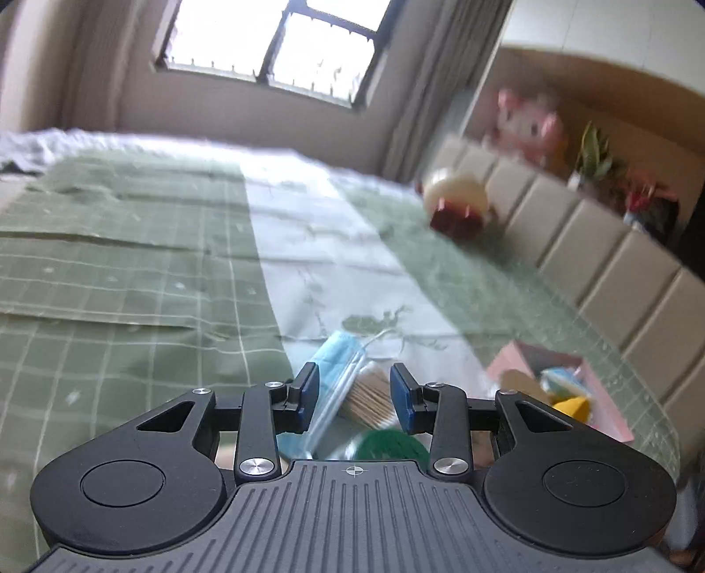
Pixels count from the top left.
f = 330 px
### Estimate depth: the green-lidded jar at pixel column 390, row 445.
The distance from the camera to the green-lidded jar at pixel column 390, row 445 is 0.22 m.

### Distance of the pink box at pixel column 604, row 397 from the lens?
From the viewpoint of this photo, the pink box at pixel column 604, row 397 is 0.41 m away.

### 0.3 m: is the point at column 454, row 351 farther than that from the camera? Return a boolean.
True

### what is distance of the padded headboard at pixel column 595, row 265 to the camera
The photo places the padded headboard at pixel column 595, row 265 at a depth of 0.73 m.

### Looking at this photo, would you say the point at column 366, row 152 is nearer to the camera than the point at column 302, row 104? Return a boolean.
False

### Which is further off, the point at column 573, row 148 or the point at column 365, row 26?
For the point at column 573, row 148 versus the point at column 365, row 26, the deeper object is the point at column 365, row 26.

